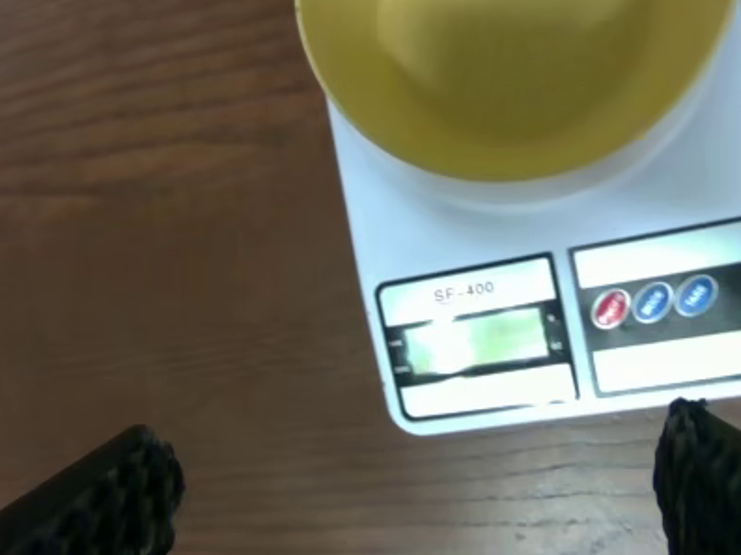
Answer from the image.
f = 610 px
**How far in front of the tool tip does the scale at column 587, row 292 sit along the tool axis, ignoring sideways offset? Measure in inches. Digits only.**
4.5

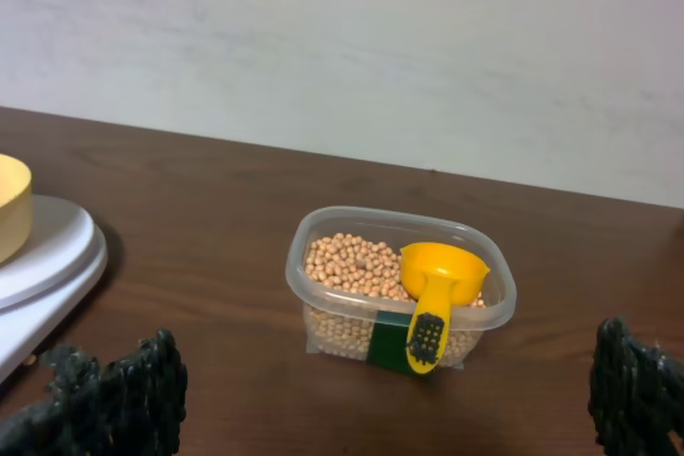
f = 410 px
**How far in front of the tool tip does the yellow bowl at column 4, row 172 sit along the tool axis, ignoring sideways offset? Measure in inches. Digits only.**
8.5

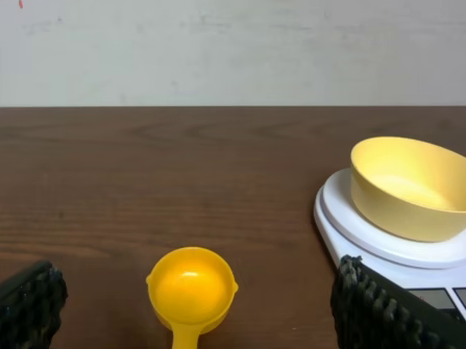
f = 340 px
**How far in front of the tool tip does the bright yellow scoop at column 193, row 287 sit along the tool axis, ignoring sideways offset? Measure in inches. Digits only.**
5.1

